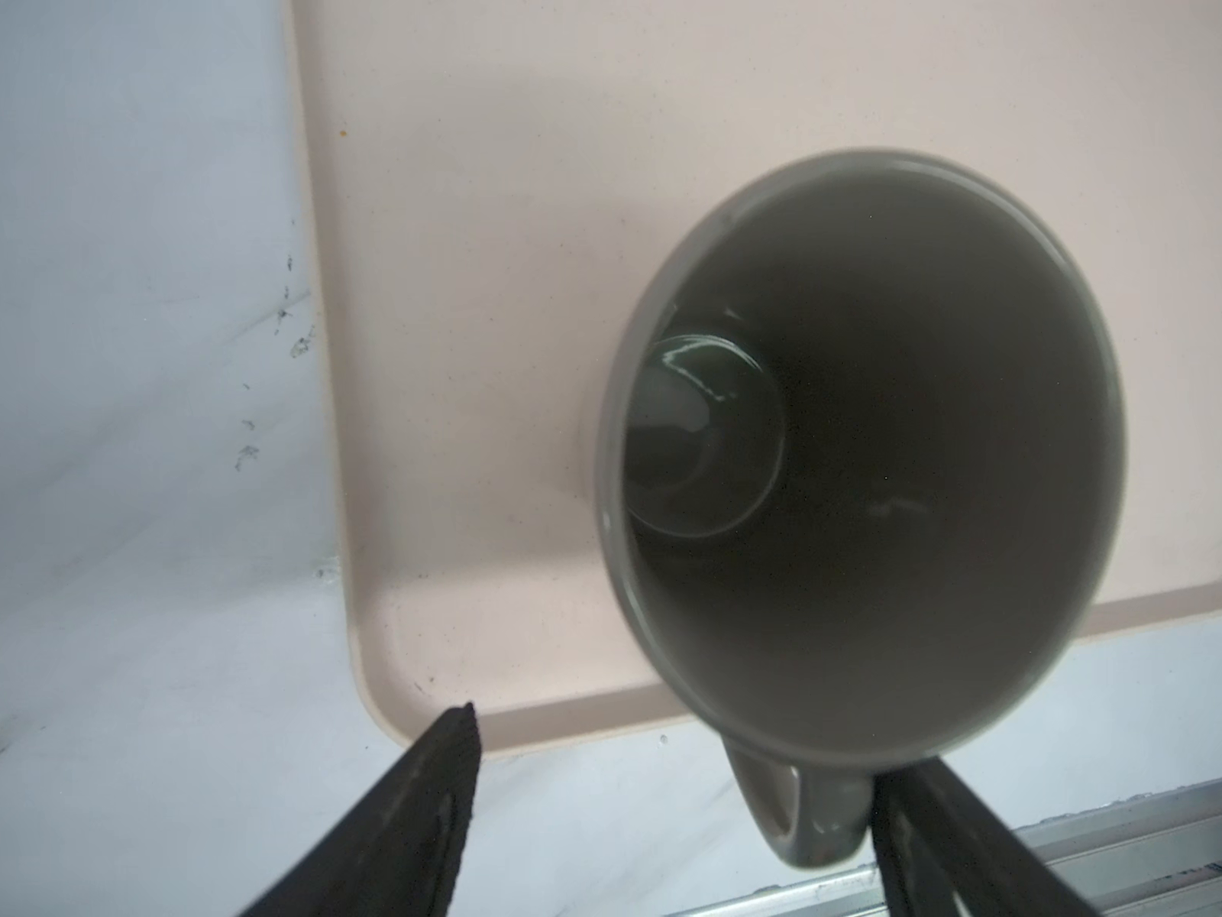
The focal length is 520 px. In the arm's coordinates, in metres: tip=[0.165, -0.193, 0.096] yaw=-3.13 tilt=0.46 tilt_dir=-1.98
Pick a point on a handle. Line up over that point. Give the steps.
Handle: pixel (831, 829)
Spot straight below the gripper: (612, 591)
Error right in the image ≈ 0.022 m
Error up in the image ≈ -0.004 m
Image right, in the arm's axes = (cos(yaw), sin(yaw)) = (cos(-3.13), sin(-3.13)) = (-1.000, -0.012)
Image up, in the arm's axes = (-sin(yaw), cos(yaw)) = (0.012, -1.000)
Move = error right × image right + error up × image up = 0.022 × (-1.000, -0.012) + (-0.004) × (0.012, -1.000) = (-0.022, 0.004) m
New position = tip + move = (0.165, -0.193) + (-0.022, 0.004) = (0.143, -0.189) m
Distance to move = √((-0.022)² + 0.004²) = 0.022 m
Lined up before moving (within 0.02 m)? 0.022 ≥ 0.02, so no
